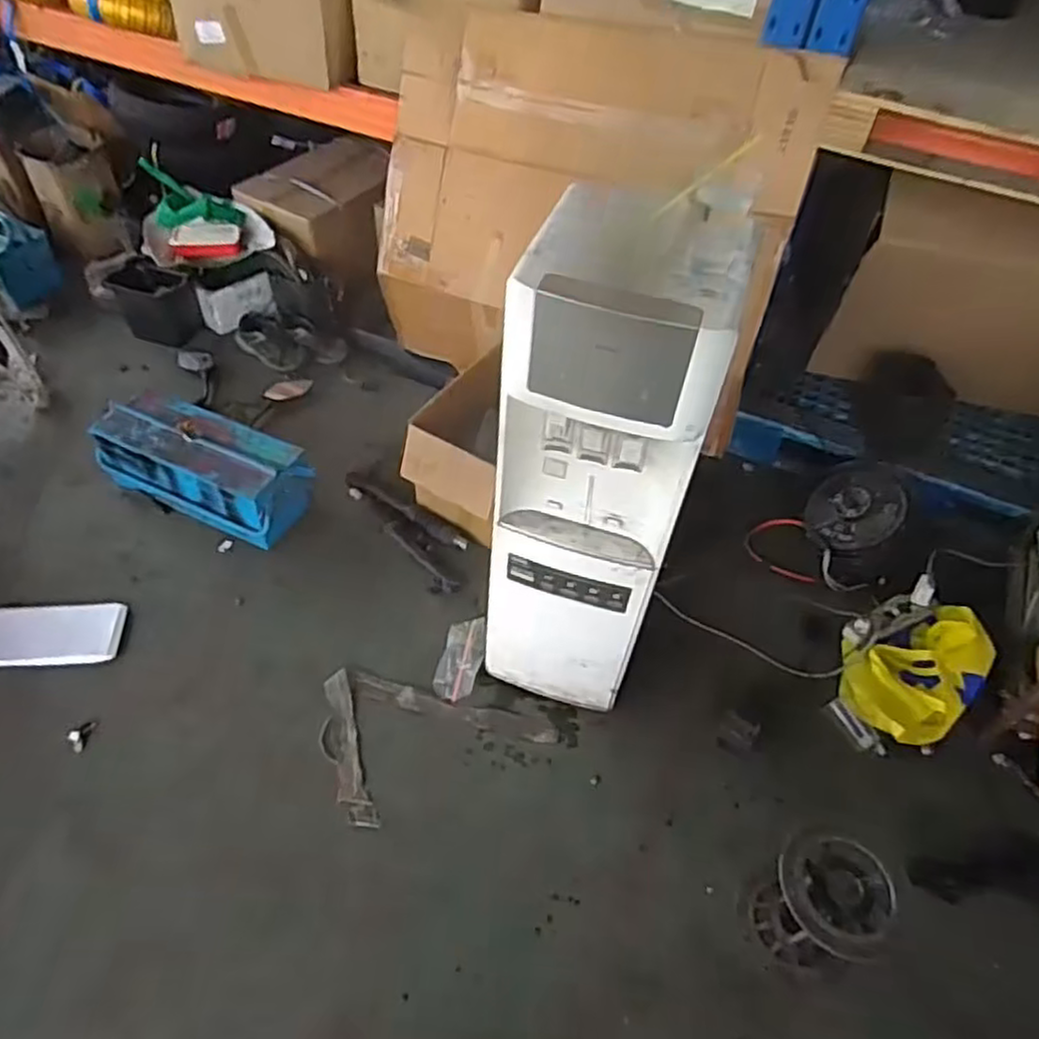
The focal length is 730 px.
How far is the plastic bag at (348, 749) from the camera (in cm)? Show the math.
Edges: (333, 673), (362, 828)
Physical size ≈ 33.8 cm
Apparent size = sqrt((362 - 333)^2 + (828 - 673)^2) = 158 px
Distance = focal length * physical size / apparent size = 730 * 33.8 / 158 = 156.2 cm
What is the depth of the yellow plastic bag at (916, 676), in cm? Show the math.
Edges: (839, 675), (989, 675)
Physical size ≈ 34.2 cm
Apparent size = 989 - 839 = 150 px
Distance = focal length * physical size / apparent size = 730 * 34.2 / 150 = 166.4 cm
